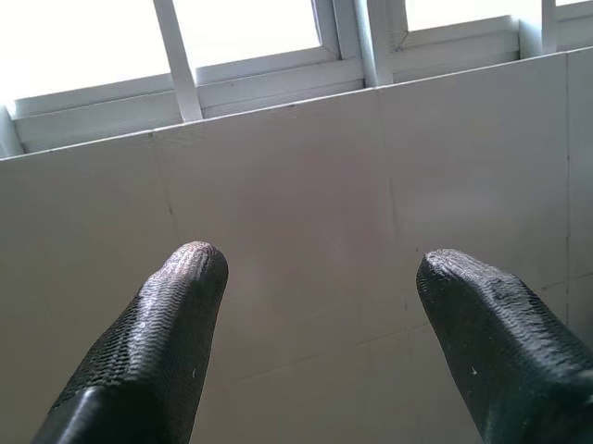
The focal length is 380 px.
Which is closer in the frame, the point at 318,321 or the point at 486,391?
the point at 486,391

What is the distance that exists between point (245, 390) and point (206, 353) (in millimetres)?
306

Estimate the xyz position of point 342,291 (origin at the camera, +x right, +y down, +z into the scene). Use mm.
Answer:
(41, 68, 356)

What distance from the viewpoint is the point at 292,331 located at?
0.355 m

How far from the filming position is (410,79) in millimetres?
409

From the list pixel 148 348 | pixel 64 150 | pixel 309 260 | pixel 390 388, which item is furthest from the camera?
pixel 390 388

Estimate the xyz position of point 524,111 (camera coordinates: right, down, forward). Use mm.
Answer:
(214, -103, 354)

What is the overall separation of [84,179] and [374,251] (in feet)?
0.830

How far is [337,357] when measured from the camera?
0.374 meters

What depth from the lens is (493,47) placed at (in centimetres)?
42.5

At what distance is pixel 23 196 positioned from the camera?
28.7 cm

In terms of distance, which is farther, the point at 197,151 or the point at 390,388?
the point at 390,388

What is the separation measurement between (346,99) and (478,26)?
22.2cm

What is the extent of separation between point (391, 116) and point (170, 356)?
30.6cm

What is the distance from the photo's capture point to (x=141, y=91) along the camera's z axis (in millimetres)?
364

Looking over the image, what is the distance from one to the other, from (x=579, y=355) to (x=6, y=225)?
14.00 inches

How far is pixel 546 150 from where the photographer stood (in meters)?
0.368

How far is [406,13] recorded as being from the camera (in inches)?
15.90

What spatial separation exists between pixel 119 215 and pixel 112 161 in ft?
0.143

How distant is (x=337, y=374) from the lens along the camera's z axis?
14.92 inches

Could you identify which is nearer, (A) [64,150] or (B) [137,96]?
(A) [64,150]

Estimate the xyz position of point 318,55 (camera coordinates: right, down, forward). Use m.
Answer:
(0.020, -0.173, 0.393)

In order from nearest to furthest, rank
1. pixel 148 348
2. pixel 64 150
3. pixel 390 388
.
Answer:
pixel 148 348, pixel 64 150, pixel 390 388
